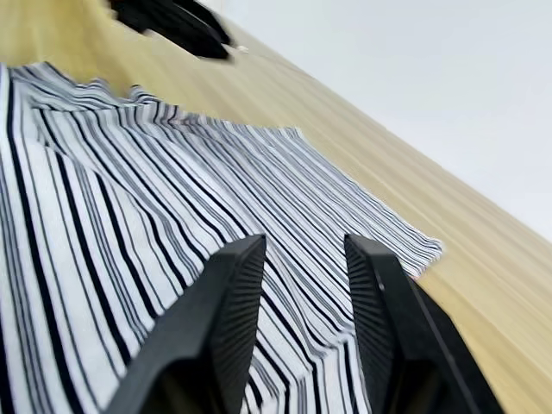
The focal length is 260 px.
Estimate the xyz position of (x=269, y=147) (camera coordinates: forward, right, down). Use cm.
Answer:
(38.2, -1.6, -10.8)

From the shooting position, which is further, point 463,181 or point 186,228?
point 463,181

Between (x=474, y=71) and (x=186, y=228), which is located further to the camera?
(x=474, y=71)

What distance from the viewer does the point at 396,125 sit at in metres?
0.639

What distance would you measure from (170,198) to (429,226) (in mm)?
357

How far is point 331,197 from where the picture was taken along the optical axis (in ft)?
1.146

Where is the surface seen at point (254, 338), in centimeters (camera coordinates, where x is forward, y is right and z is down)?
(8.2, -0.8, 3.6)

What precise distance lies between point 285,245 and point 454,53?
580 mm

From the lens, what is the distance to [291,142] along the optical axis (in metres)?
0.419

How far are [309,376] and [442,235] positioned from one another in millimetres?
309

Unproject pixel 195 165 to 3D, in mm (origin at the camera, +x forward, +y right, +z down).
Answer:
(284, -92, -62)

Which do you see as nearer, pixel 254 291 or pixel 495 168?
pixel 254 291

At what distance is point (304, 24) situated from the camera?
0.705 m

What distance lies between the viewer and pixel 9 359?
128 millimetres

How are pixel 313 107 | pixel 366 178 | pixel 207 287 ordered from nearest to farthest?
pixel 207 287, pixel 366 178, pixel 313 107

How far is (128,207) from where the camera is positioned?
0.677 ft

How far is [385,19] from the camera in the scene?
1.935ft

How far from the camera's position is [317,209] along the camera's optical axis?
32.0cm

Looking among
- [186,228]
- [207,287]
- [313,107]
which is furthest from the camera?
[313,107]

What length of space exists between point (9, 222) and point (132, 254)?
0.075 metres

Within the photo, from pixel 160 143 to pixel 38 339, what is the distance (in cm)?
20.8

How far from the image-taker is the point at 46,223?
173 mm

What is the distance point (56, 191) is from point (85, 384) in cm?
13.5
